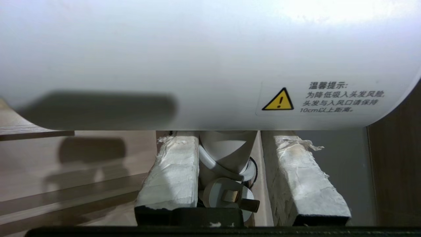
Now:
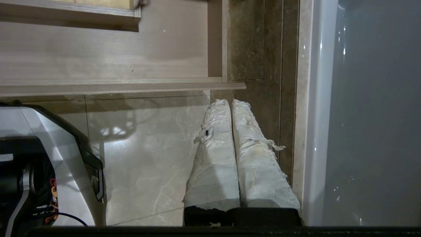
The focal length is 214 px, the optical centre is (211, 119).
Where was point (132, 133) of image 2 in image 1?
out of view
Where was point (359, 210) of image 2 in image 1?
out of view
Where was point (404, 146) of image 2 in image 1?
out of view
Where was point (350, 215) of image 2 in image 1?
out of view
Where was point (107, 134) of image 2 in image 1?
out of view
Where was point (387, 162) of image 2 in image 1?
out of view
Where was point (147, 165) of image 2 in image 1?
out of view
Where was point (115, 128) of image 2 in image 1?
out of view
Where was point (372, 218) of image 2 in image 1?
out of view
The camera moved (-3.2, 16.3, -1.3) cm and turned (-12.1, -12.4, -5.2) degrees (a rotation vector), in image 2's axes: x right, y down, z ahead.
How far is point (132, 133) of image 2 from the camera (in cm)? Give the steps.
In image 1: out of view, so can't triangulate
Depth by eye ≈ 93.6 cm
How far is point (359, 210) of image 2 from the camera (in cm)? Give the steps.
In image 1: out of view, so can't triangulate
Depth by eye ≈ 53.5 cm
